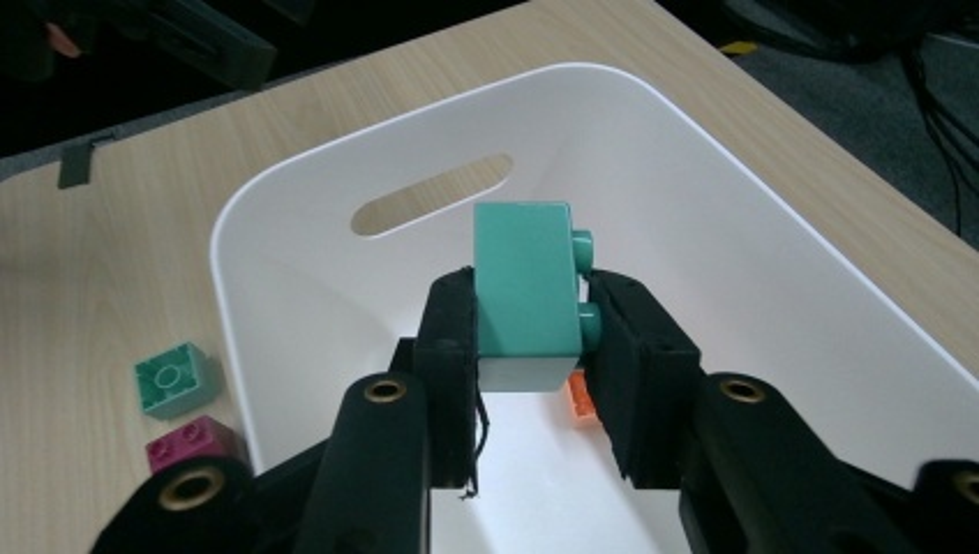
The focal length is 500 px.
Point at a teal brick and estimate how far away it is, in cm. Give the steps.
Location: (525, 287)
Opposite edges: (476, 296), (580, 296)
Apparent size = 580 - 476 = 104 px
True size ~ 2.0 cm
Depth = focal length * true size / apparent size = 500 * 2.0 / 104 = 9.6 cm
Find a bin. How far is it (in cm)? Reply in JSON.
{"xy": [806, 301], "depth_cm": 17.7}
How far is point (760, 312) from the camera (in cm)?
20.0
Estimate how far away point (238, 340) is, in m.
0.151
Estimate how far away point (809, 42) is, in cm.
145.8
